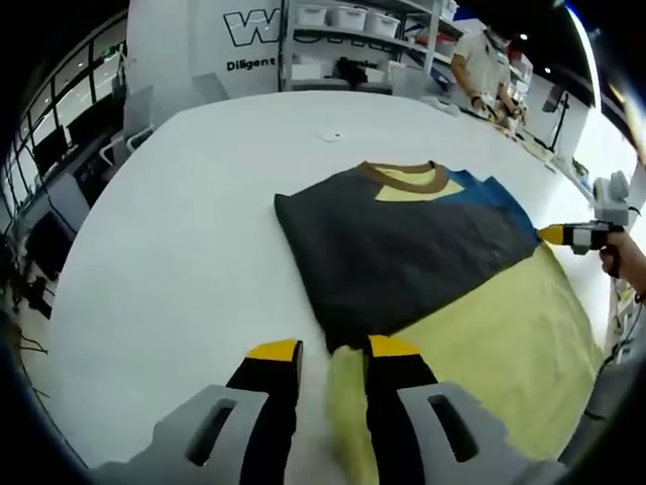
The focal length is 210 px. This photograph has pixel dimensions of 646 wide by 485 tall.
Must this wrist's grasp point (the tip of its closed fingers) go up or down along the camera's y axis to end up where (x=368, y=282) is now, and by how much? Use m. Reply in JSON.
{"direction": "up", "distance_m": 0.022}

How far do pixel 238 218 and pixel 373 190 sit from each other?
14.6 centimetres

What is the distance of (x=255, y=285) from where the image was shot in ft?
0.485

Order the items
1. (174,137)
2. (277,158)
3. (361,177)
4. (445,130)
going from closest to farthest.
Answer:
(361,177)
(277,158)
(174,137)
(445,130)

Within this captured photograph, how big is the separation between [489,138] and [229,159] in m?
0.882

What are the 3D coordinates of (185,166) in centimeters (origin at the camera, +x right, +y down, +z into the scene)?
(-22.5, -12.0, 26.7)

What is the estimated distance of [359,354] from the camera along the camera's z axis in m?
0.116

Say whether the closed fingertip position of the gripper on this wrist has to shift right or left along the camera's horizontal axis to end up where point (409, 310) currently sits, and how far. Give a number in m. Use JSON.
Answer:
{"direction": "right", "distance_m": 0.059}

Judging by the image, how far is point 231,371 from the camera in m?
0.105

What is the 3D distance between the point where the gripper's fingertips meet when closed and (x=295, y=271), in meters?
0.050

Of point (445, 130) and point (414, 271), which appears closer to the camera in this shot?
point (414, 271)

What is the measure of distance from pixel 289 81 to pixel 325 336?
1947mm

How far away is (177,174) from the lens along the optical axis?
0.824ft

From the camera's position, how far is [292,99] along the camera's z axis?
581 millimetres

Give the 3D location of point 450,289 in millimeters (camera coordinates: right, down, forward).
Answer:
(97, 37, 147)

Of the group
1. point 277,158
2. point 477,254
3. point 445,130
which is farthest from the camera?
point 445,130

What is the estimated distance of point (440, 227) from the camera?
0.642 feet

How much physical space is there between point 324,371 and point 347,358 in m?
0.016

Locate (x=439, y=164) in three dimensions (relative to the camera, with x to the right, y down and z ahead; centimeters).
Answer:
(18.9, -13.3, 31.1)

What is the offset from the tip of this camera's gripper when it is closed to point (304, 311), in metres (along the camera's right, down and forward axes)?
(-0.013, -0.004, 0.013)

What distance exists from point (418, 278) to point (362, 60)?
2.863 m

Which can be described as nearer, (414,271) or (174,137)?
(414,271)

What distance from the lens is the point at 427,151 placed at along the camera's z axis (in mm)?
343

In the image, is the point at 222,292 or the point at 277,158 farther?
the point at 277,158

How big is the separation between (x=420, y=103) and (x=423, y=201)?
92.3cm

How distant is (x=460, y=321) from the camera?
0.130 m

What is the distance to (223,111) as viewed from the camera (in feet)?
1.642
